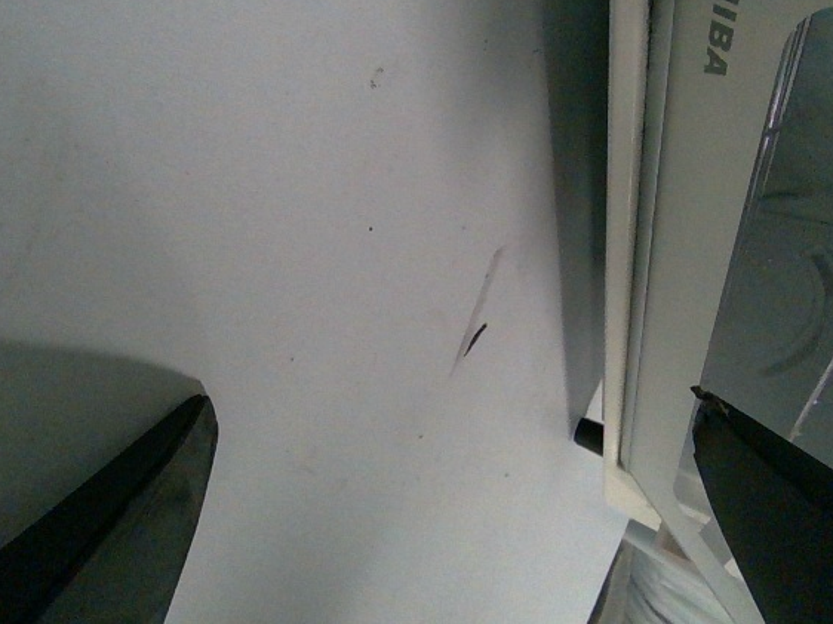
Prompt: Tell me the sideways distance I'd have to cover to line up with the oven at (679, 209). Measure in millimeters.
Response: right by 73 mm

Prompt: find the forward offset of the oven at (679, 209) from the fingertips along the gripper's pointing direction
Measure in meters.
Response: about 0.075 m

